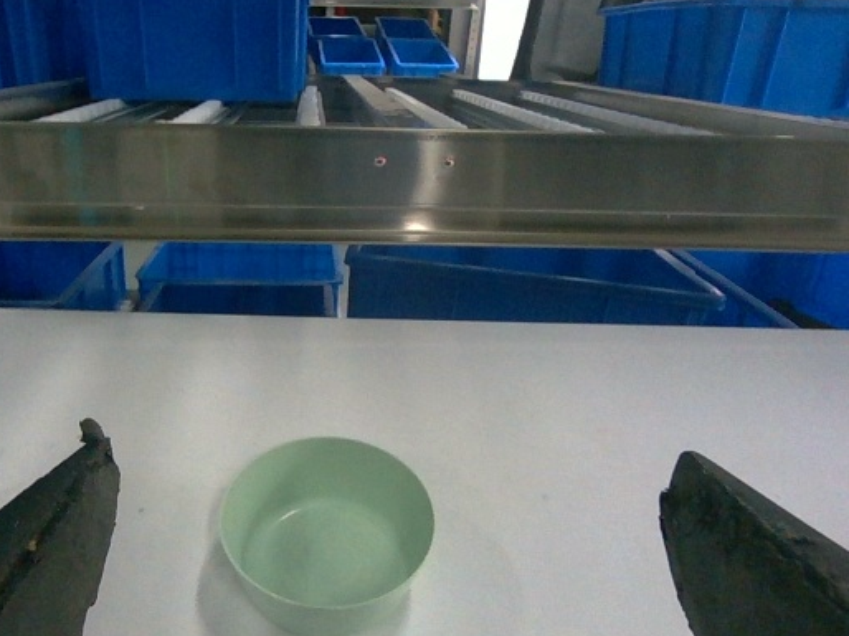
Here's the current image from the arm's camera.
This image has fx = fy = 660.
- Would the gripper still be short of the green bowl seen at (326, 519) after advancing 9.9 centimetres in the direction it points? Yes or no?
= yes
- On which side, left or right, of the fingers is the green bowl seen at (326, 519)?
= left
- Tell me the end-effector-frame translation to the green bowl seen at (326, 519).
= 2.0 centimetres left, 25.0 centimetres down and 21.8 centimetres forward
